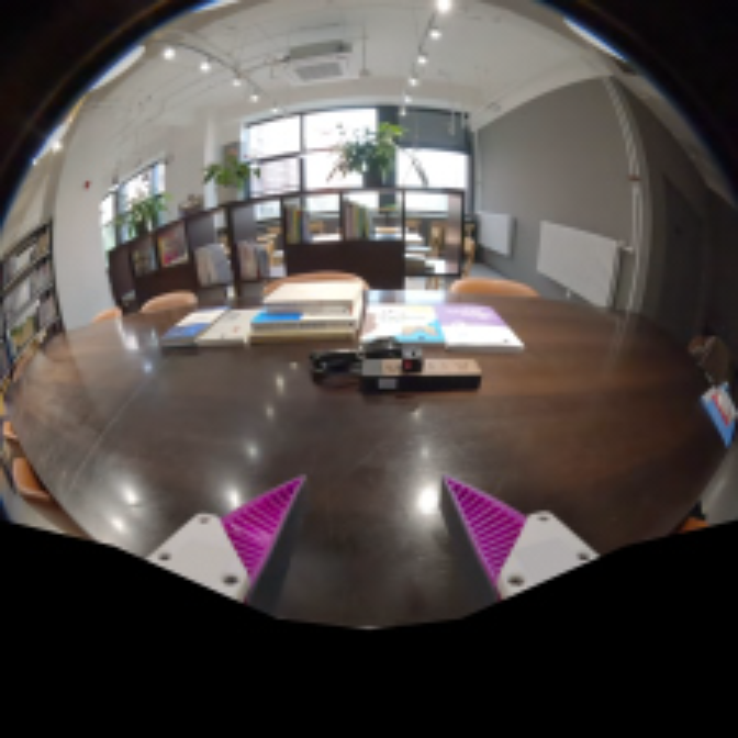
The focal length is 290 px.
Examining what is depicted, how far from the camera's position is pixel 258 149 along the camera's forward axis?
4740 millimetres

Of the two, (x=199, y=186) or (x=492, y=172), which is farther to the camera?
(x=199, y=186)

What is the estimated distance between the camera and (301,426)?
1.403ft

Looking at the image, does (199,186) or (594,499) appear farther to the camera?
(199,186)

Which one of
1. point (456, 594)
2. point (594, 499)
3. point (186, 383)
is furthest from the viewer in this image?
point (186, 383)

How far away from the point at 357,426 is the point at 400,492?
132mm

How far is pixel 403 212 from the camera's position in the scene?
5.302 ft

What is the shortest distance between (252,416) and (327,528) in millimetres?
242

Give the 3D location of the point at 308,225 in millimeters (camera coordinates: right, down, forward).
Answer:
(-415, -962, 1751)

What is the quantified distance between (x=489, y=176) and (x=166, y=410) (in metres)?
6.112

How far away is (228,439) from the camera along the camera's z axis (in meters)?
0.398

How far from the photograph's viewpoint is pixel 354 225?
168.0 cm

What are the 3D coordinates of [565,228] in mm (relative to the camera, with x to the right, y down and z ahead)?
(2239, -1594, 2427)

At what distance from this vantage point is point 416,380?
0.500 meters

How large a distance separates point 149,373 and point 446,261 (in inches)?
79.83

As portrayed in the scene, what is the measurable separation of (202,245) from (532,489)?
2.513 metres

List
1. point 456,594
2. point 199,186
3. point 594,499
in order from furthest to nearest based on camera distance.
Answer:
point 199,186 → point 594,499 → point 456,594

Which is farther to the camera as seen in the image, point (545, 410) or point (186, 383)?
point (186, 383)

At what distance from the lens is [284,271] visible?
1815 mm

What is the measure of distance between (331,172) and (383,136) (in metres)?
0.451

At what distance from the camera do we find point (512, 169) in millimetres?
3419

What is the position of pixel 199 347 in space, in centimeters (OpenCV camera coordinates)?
(-46.0, -5.6, 68.3)

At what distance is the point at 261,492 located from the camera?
0.321m
